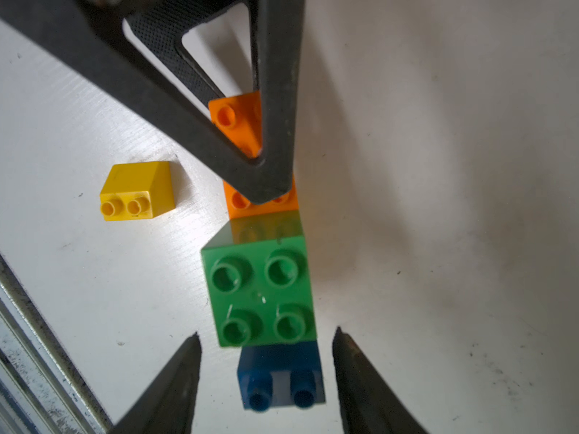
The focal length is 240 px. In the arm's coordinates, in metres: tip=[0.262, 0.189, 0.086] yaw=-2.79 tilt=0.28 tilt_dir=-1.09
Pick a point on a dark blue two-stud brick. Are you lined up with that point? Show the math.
Dark blue two-stud brick: pixel (280, 375)
Where the gripper would land: (262, 352)
Gap right in the image ≈ 0.006 m
Gap up in the image ≈ -0.003 m
Image right, in the arm's axes = (cos(yaw), sin(yaw)) = (cos(-2.79), sin(-2.79)) = (-0.939, -0.344)
Image up, in the arm's axes = (-sin(yaw), cos(yaw)) = (0.344, -0.939)
Move = gap right · image right + gap up · image up = 0.006 · (-0.939, -0.344) + (-0.003) · (0.344, -0.939) = (-0.007, 0.001) m
New position = tip + move = (0.262, 0.189) + (-0.007, 0.001) = (0.255, 0.190) m
Length of the move = √((-0.007)² + 0.001²) = 0.007 m
Lined up (within 0.02 m)? 0.007 < 0.02, so yes
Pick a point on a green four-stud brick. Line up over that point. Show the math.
Green four-stud brick: pixel (260, 293)
Where the gripper would land: (262, 352)
Gap right in the image ≈ -0.001 m
Gap up in the image ≈ 0.030 m
Image right, in the arm's axes = (cos(yaw), sin(yaw)) = (cos(-2.79), sin(-2.79)) = (-0.939, -0.344)
Image up, in the arm's axes = (-sin(yaw), cos(yaw)) = (0.344, -0.939)
Move = gap right · image right + gap up · image up = -0.001 · (-0.939, -0.344) + 0.030 · (0.344, -0.939) = (0.011, -0.028) m
New position = tip + move = (0.262, 0.189) + (0.011, -0.028) = (0.273, 0.161) m
Length of the move = √(0.011² + (-0.028)²) = 0.030 m
Lined up already (within 0.02 m)? 0.030 ≥ 0.02, so no
